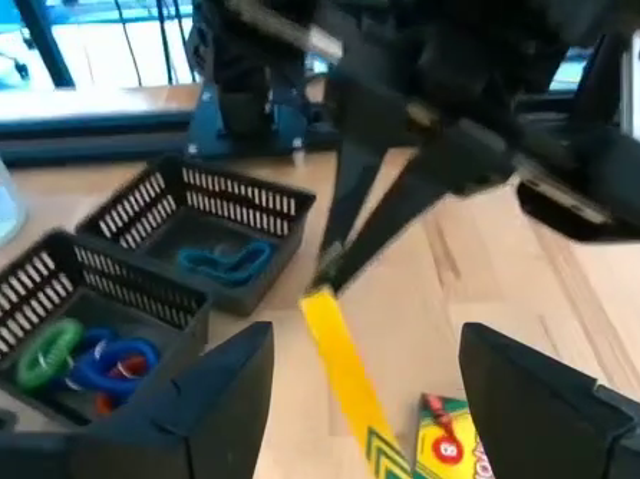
For the fingers to line up with the black slotted basket at pixel [190, 205], the hand should shift 0.135 metres left.
Horizontally, the yellow-green crayon box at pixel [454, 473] is offset from the gripper to the right.
In this camera frame, the fingers aim at the yellow-green crayon box once they move down.
For the fingertips to be even with the yellow-green crayon box, the arm must advance 0.110 metres.
Relative to the camera, the black slotted basket at pixel [190, 205] sits at a depth of 0.434 metres.
